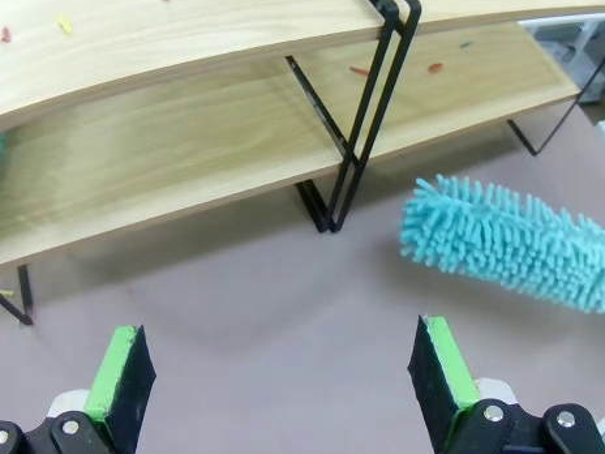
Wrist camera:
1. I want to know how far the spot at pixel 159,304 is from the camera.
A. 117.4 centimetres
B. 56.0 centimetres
B.
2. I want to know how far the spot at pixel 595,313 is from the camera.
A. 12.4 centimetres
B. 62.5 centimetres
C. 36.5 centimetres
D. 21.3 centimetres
B.
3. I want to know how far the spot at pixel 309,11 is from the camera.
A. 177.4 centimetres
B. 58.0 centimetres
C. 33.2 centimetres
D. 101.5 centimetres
C.
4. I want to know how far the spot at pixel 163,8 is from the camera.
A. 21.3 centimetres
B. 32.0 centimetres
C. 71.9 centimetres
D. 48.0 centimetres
B.
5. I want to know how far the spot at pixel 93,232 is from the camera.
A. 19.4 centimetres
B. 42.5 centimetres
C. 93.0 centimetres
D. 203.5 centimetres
B.
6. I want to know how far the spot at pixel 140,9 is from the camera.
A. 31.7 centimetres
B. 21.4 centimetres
A.
